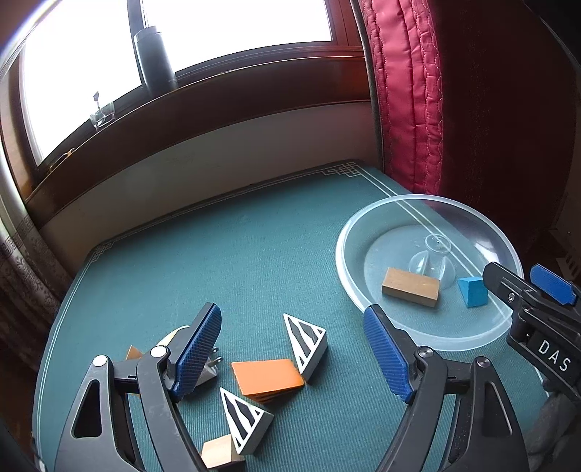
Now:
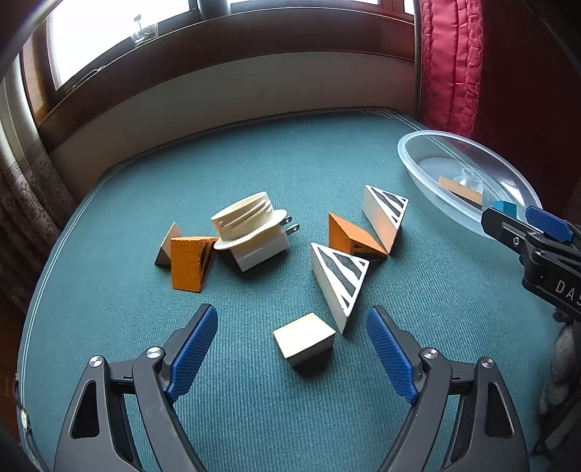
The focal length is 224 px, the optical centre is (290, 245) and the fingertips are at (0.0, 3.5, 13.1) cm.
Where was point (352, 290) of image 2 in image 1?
[244, 434]
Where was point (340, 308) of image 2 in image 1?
[235, 446]
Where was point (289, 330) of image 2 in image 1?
[214, 445]
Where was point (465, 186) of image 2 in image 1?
[421, 271]
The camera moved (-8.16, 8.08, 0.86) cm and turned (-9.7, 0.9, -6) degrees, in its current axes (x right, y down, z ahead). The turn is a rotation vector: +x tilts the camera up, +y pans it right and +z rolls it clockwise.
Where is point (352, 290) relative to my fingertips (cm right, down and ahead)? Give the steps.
In image 1: (244, 434)
Lens distortion: too large to triangulate
Estimated depth ≈ 12.2 cm
Right of the camera = (x - centre x) × depth / focal length = (352 - 290) × 12.2 / 224 = 3.4 cm
Down from the camera = (y - centre y) × depth / focal length = (290 - 245) × 12.2 / 224 = 2.5 cm
From the fingertips = (right, down, depth) - fingertips = (3.4, 2.5, 12.2) - (0.0, 3.5, 13.1) = (3.4, -1.0, -0.9) cm
Between the fingers? maybe
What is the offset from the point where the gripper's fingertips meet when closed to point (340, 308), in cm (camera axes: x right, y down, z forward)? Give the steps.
In image 1: (235, 446)
Lens distortion: too large to triangulate
Estimated depth ≈ 12.0 cm
Right of the camera ≈ 2.8 cm
Down from the camera ≈ 3.5 cm
From the fingertips = (right, down, depth) - fingertips = (2.8, 3.5, 12.0) - (0.0, 3.5, 13.1) = (2.8, 0.0, -1.1) cm
Between the fingers? maybe
